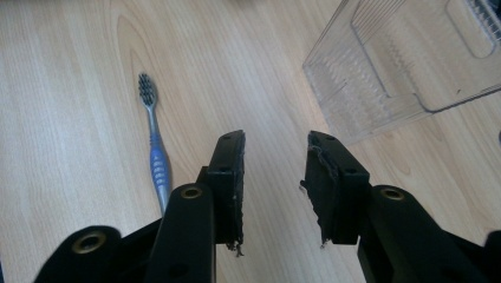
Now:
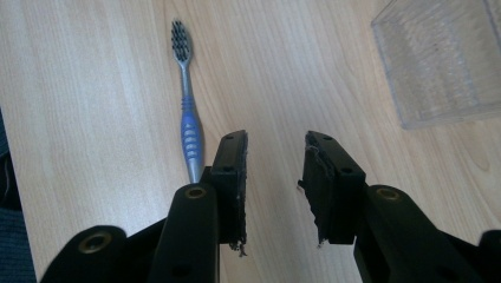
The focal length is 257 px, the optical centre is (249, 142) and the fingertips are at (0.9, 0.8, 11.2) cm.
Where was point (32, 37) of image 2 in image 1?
[14, 93]
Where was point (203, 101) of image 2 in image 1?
[169, 137]
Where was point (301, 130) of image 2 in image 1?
[254, 154]
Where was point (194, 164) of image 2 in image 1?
[163, 190]
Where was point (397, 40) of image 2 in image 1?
[323, 76]
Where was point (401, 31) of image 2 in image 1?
[326, 70]
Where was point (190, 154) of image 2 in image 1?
[159, 182]
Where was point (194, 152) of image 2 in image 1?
[162, 180]
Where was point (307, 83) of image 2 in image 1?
[256, 115]
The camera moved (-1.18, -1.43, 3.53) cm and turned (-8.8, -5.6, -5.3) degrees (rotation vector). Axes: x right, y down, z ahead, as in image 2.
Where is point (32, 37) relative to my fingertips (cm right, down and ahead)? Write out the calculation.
In image 1: (14, 93)
Lens distortion: small
Without the rotation = (14, 93) rotated by (8.8, 5.6, 5.3) degrees = (54, 36)
Disparity in x = 54 − 32 = 22 px
Pixels from centre = 54 − 249 = -195 px
Depth = (focal length × move right − pixels from centre × move ahead) / disparity = (257 × (-1.18) − (-195) × 3.53) / 22 = (-303.26 − (-688.35)) / 22 = 385.09 / 22 = 17.5 cm
Right of the camera = (x − centre x) × depth / focal length = (32 − 249) × 17.5 / 257 = -14.8 cm
Down from the camera = (y − centre y) × depth / focal length = (37 − 142) × 17.5 / 257 = -7.1 cm
Offset = (right, down, depth) − fingertips = (-14.8, -7.1, 17.5) − (0.9, 0.8, 11.2) = (-15.7, -7.9, 6.3) cm
If I closed now, would that point be between the fingertips? no
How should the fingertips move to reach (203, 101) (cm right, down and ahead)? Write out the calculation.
In image 1: (169, 137)
Lens distortion: small
Without the rotation = (169, 137) rotated by (8.8, 5.6, 5.3) degrees = (197, 92)
Disparity in y = 92 − 101 = -9 px, too small to triangulate
Estimated depth ≈ 19.2 cm
Right of the camera = (x − centre x) × depth / focal length = (203 − 249) × 19.2 / 257 = -3.4 cm
Down from the camera = (y − centre y) × depth / focal length = (101 − 142) × 19.2 / 257 = -3.1 cm
Offset = (right, down, depth) − fingertips = (-3.4, -3.1, 19.2) − (0.9, 0.8, 11.2) = (-4.3, -3.9, 8.0) cm
If I closed now, would that point be between the fingertips? no
